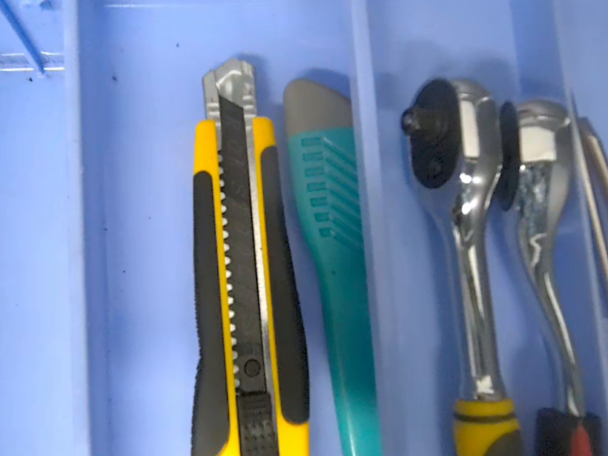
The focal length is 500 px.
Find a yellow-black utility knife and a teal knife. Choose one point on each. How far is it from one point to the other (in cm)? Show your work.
Yellow-black utility knife: pixel (252, 374), depth ≈ 16.2 cm
Teal knife: pixel (316, 108), depth ≈ 17.6 cm
Difference in the image plane ≈ 8.8 cm
Depth difference = 17.6 − 16.2 = 1.4 cm
Straight-line distance = √(difference in the image plane² + depth difference²) = √(8.8² + 1.4²) = 8.9 cm
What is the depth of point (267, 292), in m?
0.17
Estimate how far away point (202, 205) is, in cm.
16.9
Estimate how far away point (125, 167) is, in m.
0.18
